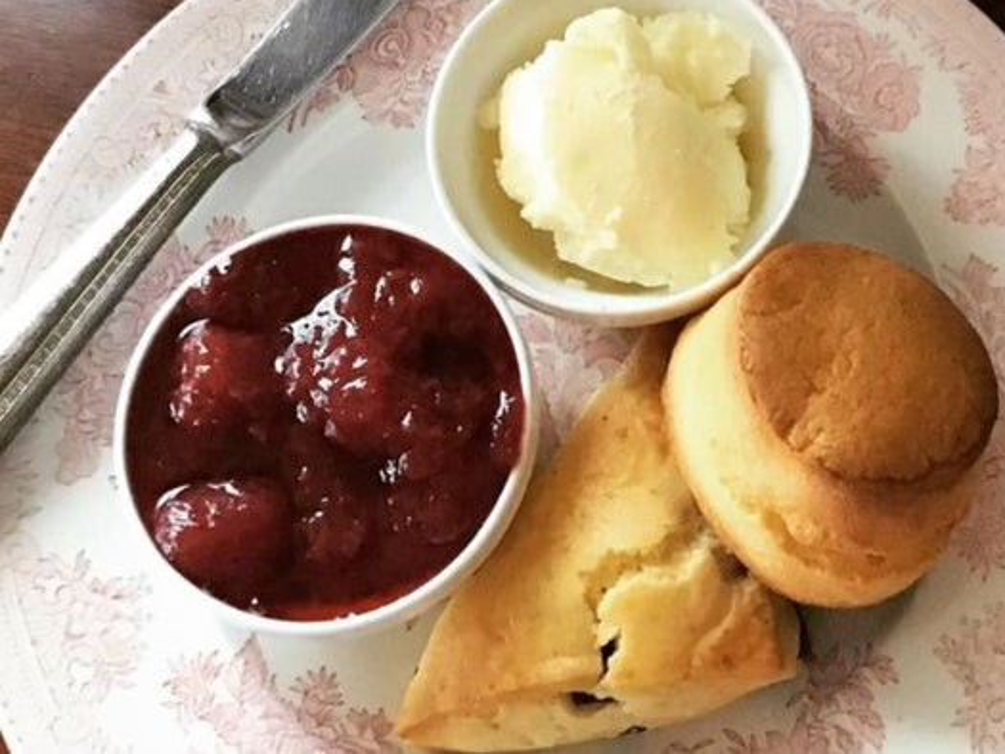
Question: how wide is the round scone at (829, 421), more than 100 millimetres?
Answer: no

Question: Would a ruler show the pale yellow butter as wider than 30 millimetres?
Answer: yes

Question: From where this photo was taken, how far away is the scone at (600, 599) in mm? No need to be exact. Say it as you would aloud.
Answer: four hundred sixty-six millimetres

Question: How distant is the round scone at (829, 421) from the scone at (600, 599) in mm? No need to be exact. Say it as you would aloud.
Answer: fifty-seven millimetres

